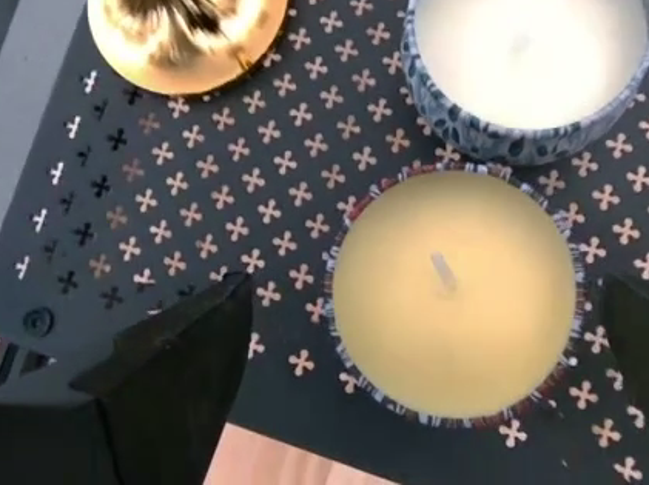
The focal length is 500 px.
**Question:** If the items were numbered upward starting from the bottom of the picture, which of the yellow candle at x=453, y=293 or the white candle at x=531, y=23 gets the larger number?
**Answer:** the white candle

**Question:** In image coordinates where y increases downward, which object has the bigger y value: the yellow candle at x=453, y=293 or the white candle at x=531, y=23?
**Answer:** the yellow candle

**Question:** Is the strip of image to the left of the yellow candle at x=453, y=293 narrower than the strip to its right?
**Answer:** no

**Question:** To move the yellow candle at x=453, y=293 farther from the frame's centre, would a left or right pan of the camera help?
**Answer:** left

